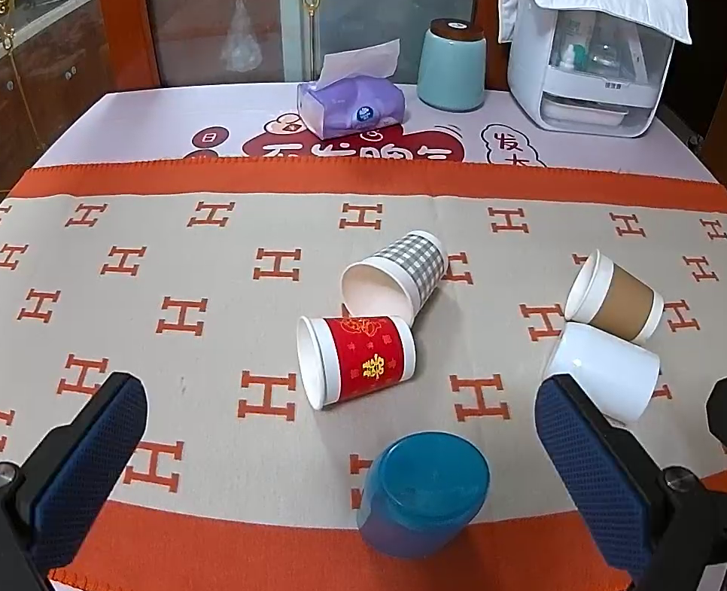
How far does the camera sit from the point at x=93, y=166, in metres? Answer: I'd say 0.588 metres.
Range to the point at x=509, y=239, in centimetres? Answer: Maybe 51.1 centimetres.
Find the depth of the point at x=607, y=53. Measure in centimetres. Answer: Maybe 59.5 centimetres.
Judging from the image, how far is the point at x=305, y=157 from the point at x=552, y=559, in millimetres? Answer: Roughly 548 millimetres.
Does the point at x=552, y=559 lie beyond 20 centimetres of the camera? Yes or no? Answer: Yes.
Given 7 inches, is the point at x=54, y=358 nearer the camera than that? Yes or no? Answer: No.
